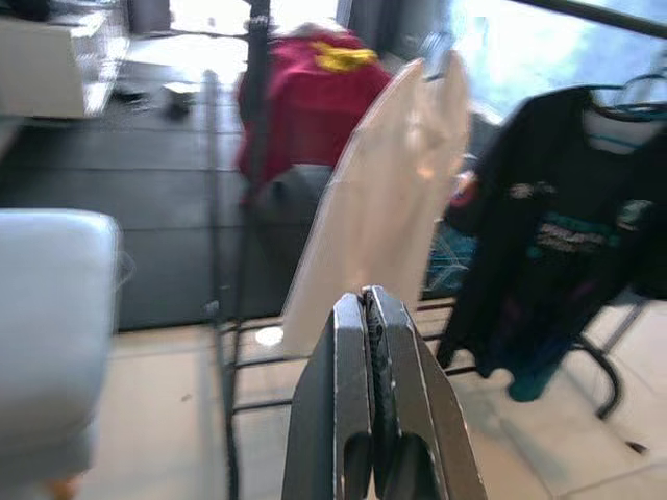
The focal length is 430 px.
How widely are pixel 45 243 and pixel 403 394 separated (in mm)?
973

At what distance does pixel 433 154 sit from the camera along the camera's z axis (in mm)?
541

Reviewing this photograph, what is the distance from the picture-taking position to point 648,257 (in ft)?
2.528

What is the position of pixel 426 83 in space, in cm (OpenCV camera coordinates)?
(10.5, -19.3, 49.7)

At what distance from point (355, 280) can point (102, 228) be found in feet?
2.124

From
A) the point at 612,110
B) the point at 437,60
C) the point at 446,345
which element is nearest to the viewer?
the point at 437,60

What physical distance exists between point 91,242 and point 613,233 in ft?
3.305

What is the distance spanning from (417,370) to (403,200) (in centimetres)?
47.9

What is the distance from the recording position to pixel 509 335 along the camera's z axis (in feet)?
2.942

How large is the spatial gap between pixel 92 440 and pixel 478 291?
0.735 metres

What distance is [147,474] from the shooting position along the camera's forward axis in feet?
2.693

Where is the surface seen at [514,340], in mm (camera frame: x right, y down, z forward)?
(376, 195, 901)

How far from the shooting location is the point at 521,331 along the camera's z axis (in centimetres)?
88.6

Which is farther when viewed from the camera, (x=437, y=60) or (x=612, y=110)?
(x=612, y=110)

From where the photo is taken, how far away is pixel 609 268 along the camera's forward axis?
79.3cm

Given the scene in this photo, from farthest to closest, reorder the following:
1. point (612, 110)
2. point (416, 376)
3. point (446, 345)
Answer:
point (446, 345), point (612, 110), point (416, 376)

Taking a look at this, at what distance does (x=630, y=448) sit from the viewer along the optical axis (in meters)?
1.084

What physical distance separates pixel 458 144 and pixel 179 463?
0.795 m

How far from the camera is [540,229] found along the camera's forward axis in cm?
78.6

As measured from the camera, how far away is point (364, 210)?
49.9 cm

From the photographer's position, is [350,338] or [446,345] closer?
[350,338]

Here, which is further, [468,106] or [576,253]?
[576,253]

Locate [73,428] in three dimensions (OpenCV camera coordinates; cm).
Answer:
(-36.8, 25.1, 58.8)
